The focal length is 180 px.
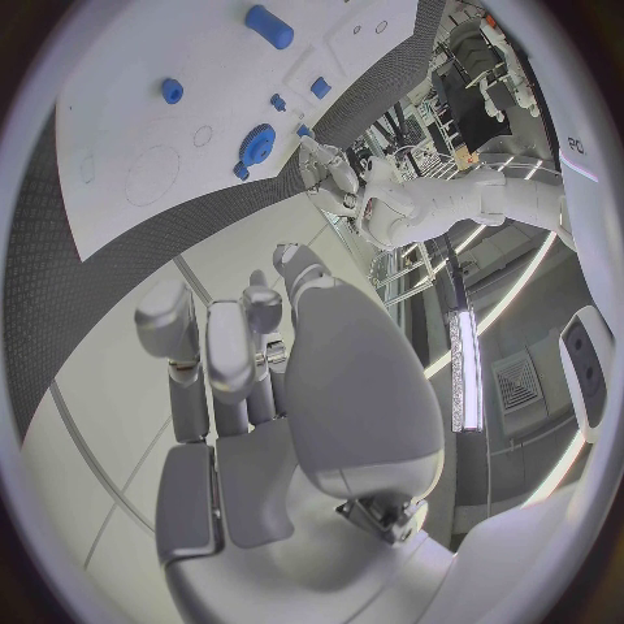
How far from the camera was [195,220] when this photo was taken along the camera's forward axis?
0.282 meters

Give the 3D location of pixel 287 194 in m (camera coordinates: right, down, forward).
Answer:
(-0.072, -0.364, 0.619)

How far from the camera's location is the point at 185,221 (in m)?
0.256

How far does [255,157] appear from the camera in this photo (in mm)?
226

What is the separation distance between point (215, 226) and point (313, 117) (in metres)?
0.298

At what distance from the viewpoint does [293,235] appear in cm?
132.6

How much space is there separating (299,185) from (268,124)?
457 mm

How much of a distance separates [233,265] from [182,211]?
2.713 feet

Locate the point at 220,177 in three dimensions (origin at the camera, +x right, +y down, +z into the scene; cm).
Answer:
(-14.1, -17.6, 23.4)

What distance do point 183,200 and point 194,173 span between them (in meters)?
0.047

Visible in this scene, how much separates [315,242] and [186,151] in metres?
1.351

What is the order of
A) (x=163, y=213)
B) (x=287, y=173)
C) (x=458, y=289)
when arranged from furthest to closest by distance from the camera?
(x=458, y=289) > (x=287, y=173) > (x=163, y=213)

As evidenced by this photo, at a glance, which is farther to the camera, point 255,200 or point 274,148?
point 255,200

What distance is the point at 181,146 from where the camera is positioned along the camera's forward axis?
0.414 ft

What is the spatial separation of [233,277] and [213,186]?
2.657 feet

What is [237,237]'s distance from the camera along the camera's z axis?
3.468 feet

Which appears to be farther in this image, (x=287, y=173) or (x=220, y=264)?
(x=220, y=264)

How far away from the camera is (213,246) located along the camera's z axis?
0.949m

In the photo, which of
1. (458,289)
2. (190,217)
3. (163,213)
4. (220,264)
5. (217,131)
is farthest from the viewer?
(220,264)

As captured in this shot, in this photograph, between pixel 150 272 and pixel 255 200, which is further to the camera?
pixel 255 200

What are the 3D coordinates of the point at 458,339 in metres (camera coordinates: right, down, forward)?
(0.590, 0.088, 0.530)

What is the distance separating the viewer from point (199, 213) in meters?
0.276

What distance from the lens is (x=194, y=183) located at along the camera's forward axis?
0.197 metres
